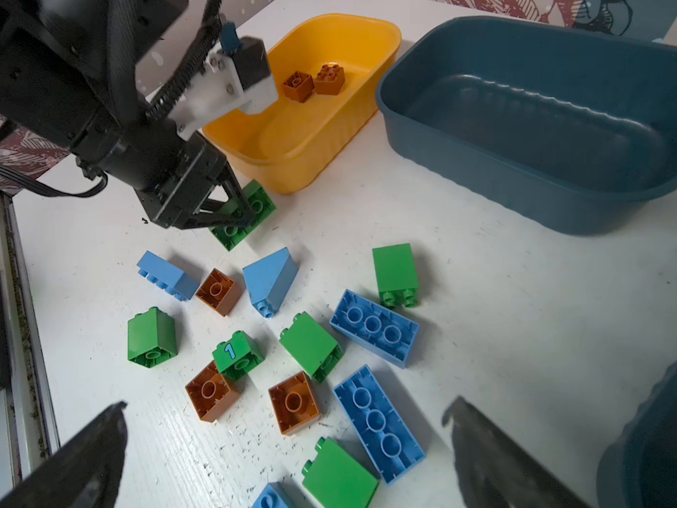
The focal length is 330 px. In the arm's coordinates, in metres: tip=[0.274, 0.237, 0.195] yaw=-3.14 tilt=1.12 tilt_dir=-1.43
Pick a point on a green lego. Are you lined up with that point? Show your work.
Green lego: at (341, 483)
Where the gripper would land if lowered vertically: (352, 456)
Offset right in the picture ≈ -0.009 m
Offset up in the picture ≈ -0.014 m
Picture right, in the arm's axes = (cos(yaw), sin(yaw)) = (cos(-3.14), sin(-3.14)) = (-1.000, -0.002)
Picture up, in the arm's axes = (-sin(yaw), cos(yaw)) = (0.002, -1.000)
Move = offset right · picture right + offset up · picture up = -0.009 · (-1.000, -0.002) + (-0.014) · (0.002, -1.000) = (0.009, 0.014) m
New position = tip + move = (0.274, 0.237) + (0.009, 0.014) = (0.283, 0.251) m
Distance to move = √(0.009² + 0.014²) = 0.017 m
Lined up (within 0.02 m)? 0.017 < 0.02, so yes
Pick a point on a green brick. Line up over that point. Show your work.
Green brick: at (151, 327)
Where the gripper would land if lowered vertically: (352, 456)
Offset right in the picture ≈ -0.179 m
Offset up in the picture ≈ 0.100 m
Picture right, in the arm's axes = (cos(yaw), sin(yaw)) = (cos(-3.14), sin(-3.14)) = (-1.000, -0.002)
Picture up, in the arm's axes = (-sin(yaw), cos(yaw)) = (0.002, -1.000)
Move = offset right · picture right + offset up · picture up = -0.179 · (-1.000, -0.002) + 0.100 · (0.002, -1.000) = (0.179, -0.100) m
New position = tip + move = (0.274, 0.237) + (0.179, -0.100) = (0.453, 0.137) m
Distance to move = √(0.179² + (-0.100)²) = 0.205 m
Lined up before moving (within 0.02 m)? 0.205 ≥ 0.02, so no
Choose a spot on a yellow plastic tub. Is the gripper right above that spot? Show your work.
Yellow plastic tub: at (267, 137)
Where the gripper would land if lowered vertically: (352, 456)
Offset right in the picture ≈ -0.076 m
Offset up in the picture ≈ 0.348 m
Picture right, in the arm's axes = (cos(yaw), sin(yaw)) = (cos(-3.14), sin(-3.14)) = (-1.000, -0.002)
Picture up, in the arm's axes = (-sin(yaw), cos(yaw)) = (0.002, -1.000)
Move = offset right · picture right + offset up · picture up = -0.076 · (-1.000, -0.002) + 0.348 · (0.002, -1.000) = (0.077, -0.348) m
New position = tip + move = (0.274, 0.237) + (0.077, -0.348) = (0.351, -0.111) m
Distance to move = √(0.077² + (-0.348)²) = 0.356 m
Lined up (within 0.02 m)? 0.356 ≥ 0.02, so no
